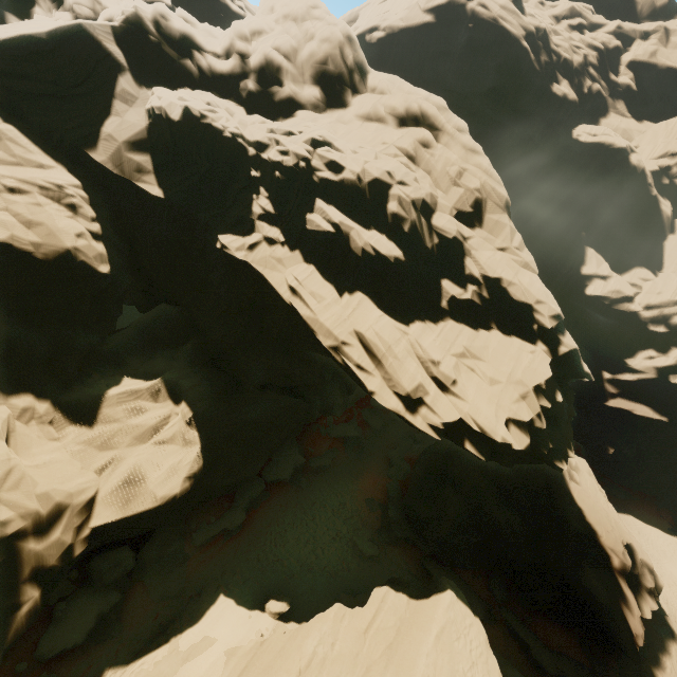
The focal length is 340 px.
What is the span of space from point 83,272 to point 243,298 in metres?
7.57

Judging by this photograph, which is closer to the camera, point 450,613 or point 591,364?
point 450,613

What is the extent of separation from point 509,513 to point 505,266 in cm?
1772

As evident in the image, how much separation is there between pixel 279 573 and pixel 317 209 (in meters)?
20.5

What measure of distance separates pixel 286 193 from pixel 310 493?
827 inches

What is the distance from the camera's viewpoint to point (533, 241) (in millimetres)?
53969

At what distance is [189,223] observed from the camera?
771 inches

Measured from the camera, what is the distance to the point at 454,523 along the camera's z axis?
24.4m

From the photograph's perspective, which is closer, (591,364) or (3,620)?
(3,620)

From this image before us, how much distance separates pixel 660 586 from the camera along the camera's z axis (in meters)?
26.7

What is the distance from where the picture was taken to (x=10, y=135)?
53.3ft

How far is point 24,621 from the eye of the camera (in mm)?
10867

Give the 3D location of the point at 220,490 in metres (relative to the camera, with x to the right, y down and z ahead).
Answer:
(-6.46, 8.31, 18.53)

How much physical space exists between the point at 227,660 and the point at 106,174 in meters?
24.3

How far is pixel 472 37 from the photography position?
5231 cm

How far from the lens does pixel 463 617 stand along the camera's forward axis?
13.4 metres

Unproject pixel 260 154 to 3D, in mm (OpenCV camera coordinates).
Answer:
(-4565, -10776, 19875)

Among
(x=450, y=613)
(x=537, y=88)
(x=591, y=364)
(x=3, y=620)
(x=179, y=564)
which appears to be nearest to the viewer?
(x=3, y=620)

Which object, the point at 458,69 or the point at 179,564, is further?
the point at 458,69

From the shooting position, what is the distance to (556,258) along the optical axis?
172 ft

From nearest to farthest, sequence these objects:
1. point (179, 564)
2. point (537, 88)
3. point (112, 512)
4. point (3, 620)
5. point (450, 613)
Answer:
point (3, 620), point (450, 613), point (112, 512), point (179, 564), point (537, 88)

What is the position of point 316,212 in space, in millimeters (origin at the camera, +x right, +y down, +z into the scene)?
(-1169, -6815, 18250)

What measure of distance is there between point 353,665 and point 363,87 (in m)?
32.1
